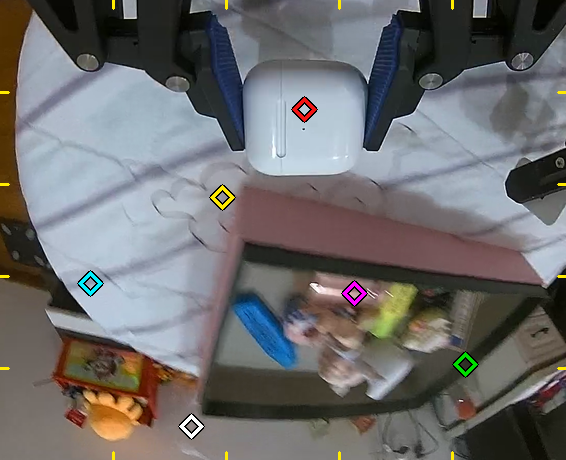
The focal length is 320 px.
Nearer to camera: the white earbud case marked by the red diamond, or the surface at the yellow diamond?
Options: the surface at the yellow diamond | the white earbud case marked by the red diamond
the white earbud case marked by the red diamond
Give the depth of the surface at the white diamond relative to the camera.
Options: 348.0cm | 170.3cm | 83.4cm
83.4cm
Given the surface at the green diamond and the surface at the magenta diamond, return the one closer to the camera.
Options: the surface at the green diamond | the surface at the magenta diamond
the surface at the magenta diamond
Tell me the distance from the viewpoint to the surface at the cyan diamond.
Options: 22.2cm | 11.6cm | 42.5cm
22.2cm
